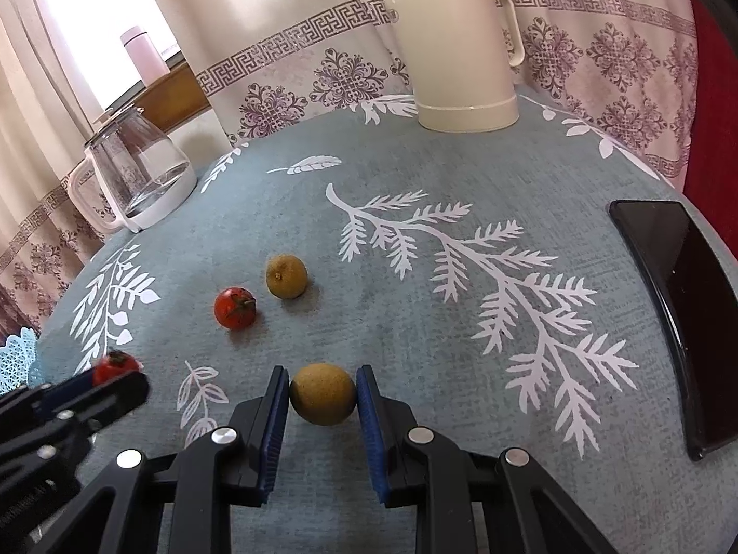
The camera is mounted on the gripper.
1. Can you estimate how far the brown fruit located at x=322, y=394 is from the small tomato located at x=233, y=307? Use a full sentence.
The small tomato located at x=233, y=307 and the brown fruit located at x=322, y=394 sit about 9.8cm from each other.
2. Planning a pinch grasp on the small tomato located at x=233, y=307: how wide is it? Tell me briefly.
The small tomato located at x=233, y=307 is approximately 2.7cm in width.
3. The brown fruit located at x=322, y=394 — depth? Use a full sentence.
The brown fruit located at x=322, y=394 is at a depth of 11.2cm.
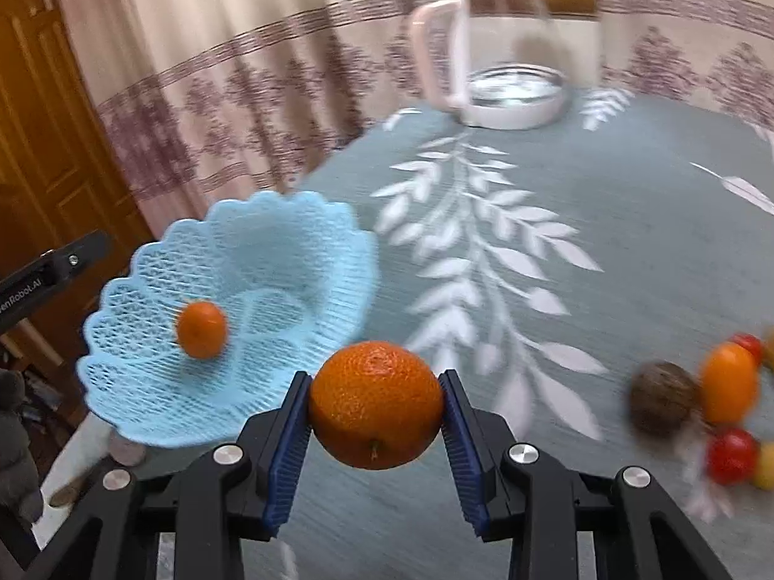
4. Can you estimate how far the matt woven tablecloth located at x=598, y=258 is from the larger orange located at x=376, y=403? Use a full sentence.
The larger orange located at x=376, y=403 and the matt woven tablecloth located at x=598, y=258 sit about 21.7cm from each other.
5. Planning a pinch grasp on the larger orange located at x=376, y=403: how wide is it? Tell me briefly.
The larger orange located at x=376, y=403 is approximately 3.8cm in width.
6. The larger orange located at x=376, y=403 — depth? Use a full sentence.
The larger orange located at x=376, y=403 is at a depth of 9.6cm.
